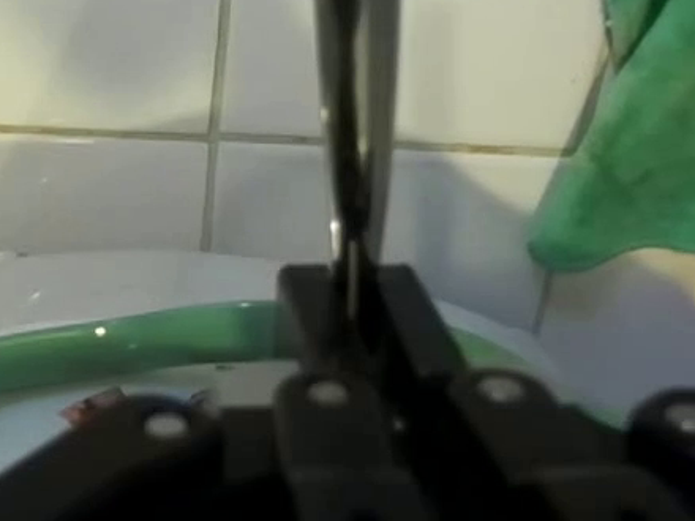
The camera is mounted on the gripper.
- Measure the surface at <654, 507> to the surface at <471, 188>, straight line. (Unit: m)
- 0.264 meters
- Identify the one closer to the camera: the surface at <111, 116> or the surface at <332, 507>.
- the surface at <332, 507>
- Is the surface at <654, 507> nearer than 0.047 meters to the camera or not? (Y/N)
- N
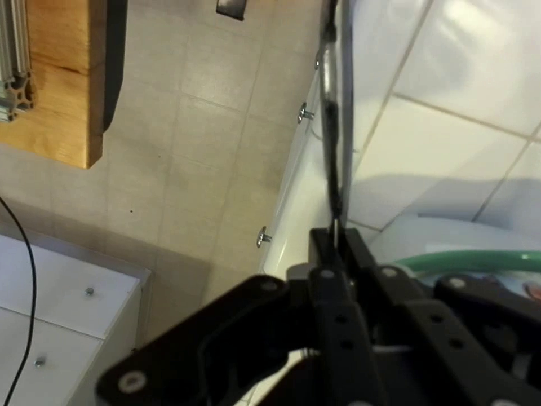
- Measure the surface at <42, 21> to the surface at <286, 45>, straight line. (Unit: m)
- 0.953 meters
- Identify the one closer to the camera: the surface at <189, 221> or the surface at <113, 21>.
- the surface at <113, 21>
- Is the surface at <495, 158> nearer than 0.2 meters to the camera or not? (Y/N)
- N
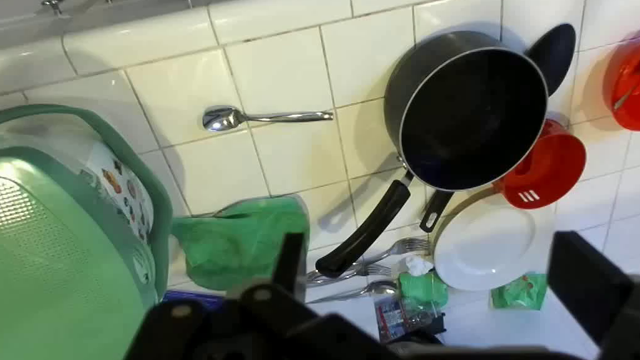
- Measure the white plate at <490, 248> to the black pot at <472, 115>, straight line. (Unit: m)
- 0.250 meters
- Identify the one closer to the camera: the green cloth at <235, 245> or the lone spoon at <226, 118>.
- the lone spoon
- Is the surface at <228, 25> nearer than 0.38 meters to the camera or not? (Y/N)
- N
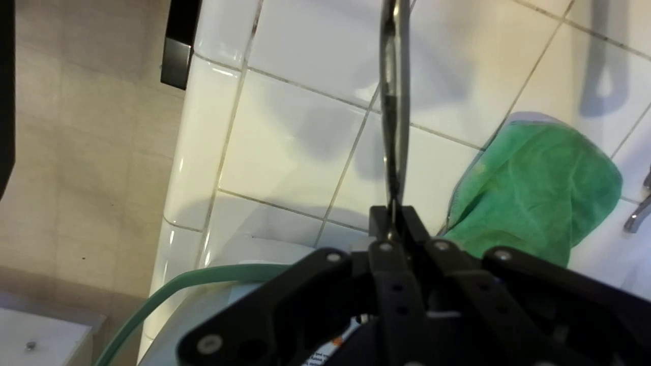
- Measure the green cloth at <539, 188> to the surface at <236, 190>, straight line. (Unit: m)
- 0.272 meters
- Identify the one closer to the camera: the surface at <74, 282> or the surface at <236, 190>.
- the surface at <236, 190>
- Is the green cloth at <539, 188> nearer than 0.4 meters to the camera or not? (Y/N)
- Y
